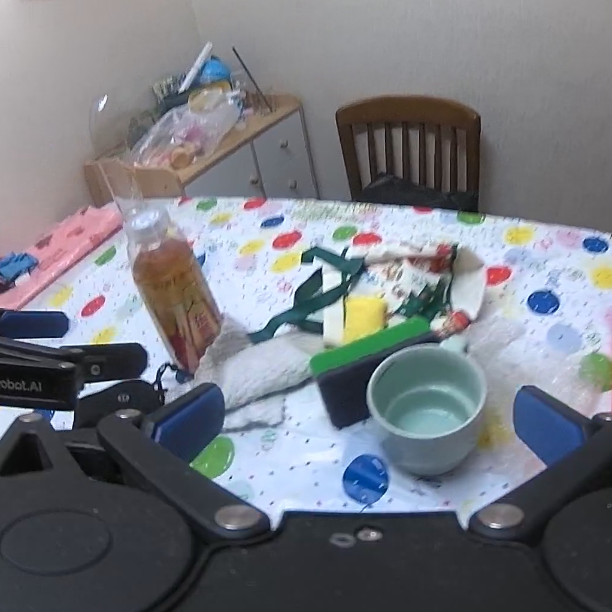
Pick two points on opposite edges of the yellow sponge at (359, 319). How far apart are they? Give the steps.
Actual span ≈ 4.1 cm
Opposite edges: (344, 319), (385, 321)
Span in pixels = √((385 - 344)² + (321 - 319)²) = 41 px
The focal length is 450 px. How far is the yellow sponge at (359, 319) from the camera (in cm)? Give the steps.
Distance = focal length × actual span / span in pixels = 450 × 4.1 / 41 = 45.0 cm
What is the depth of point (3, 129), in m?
0.714
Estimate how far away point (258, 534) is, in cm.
5.3
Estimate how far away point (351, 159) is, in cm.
136.5
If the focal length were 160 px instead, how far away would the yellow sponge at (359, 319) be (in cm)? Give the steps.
Distance = focal length × actual span / span in pixels = 160 × 4.1 / 41 = 16.0 cm
